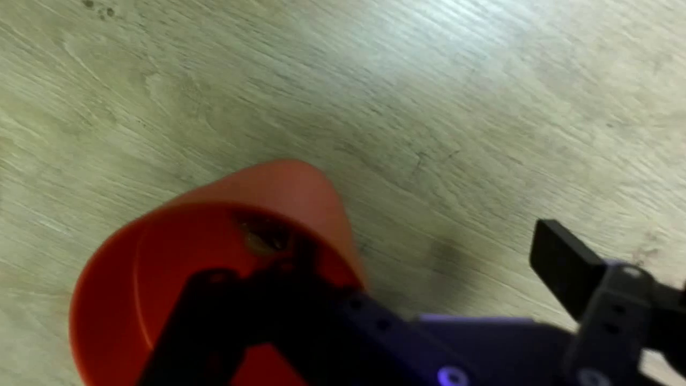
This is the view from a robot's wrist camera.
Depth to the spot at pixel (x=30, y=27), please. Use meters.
0.211 m.
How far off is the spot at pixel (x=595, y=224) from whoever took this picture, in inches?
8.8 in.
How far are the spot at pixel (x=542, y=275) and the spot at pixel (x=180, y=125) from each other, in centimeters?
19.5 cm.
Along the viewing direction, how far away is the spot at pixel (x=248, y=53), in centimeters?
20.9 cm.
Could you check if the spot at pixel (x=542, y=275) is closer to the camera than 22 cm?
Yes.
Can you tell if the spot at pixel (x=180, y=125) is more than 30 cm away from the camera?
No.
